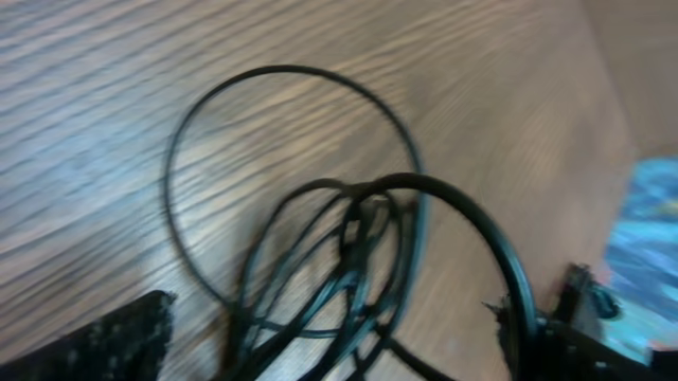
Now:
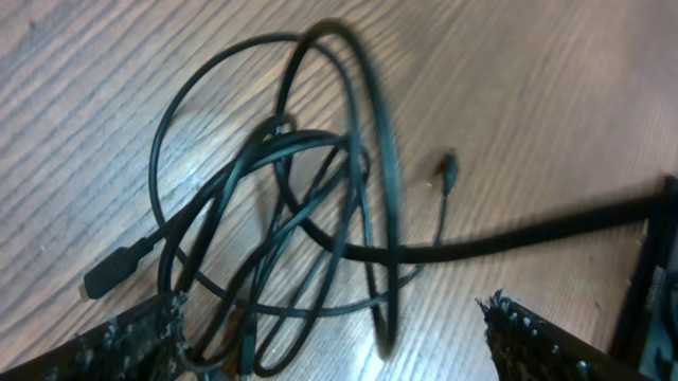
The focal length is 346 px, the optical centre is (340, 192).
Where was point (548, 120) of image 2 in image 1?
[501, 195]
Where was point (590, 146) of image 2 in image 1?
[526, 226]
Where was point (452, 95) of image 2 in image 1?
[437, 153]
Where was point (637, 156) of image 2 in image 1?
[556, 243]
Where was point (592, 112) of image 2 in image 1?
[532, 199]
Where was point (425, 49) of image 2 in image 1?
[424, 108]
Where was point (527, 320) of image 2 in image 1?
on the gripper
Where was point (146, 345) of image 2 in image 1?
on the gripper
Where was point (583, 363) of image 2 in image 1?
on the gripper
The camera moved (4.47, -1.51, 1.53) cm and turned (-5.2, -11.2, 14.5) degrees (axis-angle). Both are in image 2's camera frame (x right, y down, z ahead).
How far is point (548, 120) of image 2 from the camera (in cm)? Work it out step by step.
Same point in image 1: (501, 195)
Lens distortion: small
Corrected for the turn = (501, 195) rotated by (5.2, 11.2, -14.5) degrees = (585, 107)
Disparity in x = 585 - 548 = 37 px
Pixels from centre = 585 - 340 = 245 px
Depth = (focal length * move right - pixels from centre * move ahead) / disparity = (346 * 4.47 - 245 * 1.53) / 37 = (1546.62 - 374.85) / 37 = 1171.77 / 37 = 31.7 cm
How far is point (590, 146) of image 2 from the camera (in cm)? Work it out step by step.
Same point in image 1: (526, 226)
Lens distortion: small
Corrected for the turn = (526, 226) rotated by (5.2, 11.2, -14.5) degrees = (623, 134)
Disparity in x = 623 - 590 = 33 px
Pixels from centre = 623 - 340 = 283 px
Depth = (focal length * move right - pixels from centre * move ahead) / disparity = (346 * 4.47 - 283 * 1.53) / 33 = (1546.62 - 432.99) / 33 = 1113.63 / 33 = 33.7 cm
